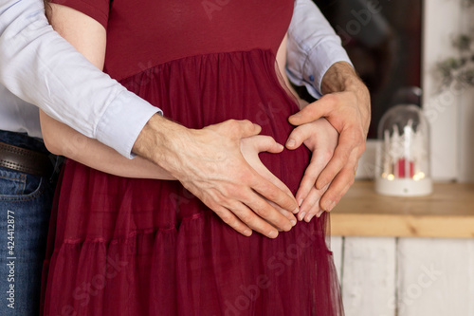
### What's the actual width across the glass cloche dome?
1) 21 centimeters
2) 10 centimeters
2

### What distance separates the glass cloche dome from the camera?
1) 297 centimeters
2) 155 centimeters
2

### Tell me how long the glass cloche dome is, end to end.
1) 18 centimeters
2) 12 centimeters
1

